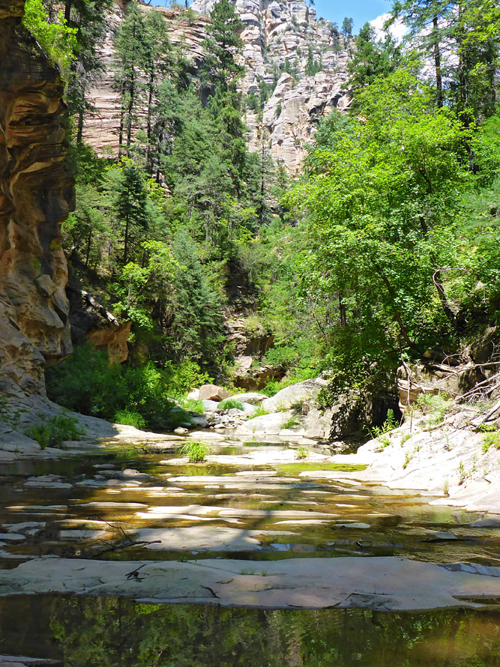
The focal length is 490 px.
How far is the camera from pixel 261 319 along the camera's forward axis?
35057 mm

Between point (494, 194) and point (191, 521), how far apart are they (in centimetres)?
877

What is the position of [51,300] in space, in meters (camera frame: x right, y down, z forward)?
(-6.39, -1.08, 15.60)

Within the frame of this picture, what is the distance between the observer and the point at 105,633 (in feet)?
6.09

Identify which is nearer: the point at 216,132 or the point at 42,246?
the point at 42,246

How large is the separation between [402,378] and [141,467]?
6.44 m

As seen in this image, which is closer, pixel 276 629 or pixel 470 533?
pixel 276 629

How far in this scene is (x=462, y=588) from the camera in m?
2.41

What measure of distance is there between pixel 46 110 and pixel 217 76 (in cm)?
4768

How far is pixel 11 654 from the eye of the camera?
1654mm

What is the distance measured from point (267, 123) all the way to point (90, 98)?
39043 mm

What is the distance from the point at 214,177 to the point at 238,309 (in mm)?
9970

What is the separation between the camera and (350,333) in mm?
12330

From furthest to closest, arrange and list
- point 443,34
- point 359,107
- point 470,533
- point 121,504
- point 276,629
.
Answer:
1. point 359,107
2. point 443,34
3. point 121,504
4. point 470,533
5. point 276,629

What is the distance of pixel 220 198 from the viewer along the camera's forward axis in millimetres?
36781

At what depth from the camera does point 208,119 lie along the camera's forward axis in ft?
139

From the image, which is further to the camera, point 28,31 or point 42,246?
point 42,246

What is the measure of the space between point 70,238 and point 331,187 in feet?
45.4

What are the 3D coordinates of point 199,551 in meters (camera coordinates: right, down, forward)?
(-0.32, 1.35, 3.05)

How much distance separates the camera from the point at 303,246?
61.8 feet

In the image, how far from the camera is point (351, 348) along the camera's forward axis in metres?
12.2

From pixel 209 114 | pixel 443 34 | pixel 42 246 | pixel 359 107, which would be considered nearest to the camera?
pixel 42 246

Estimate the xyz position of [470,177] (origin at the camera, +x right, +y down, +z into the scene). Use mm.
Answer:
(5903, -4174, 13019)
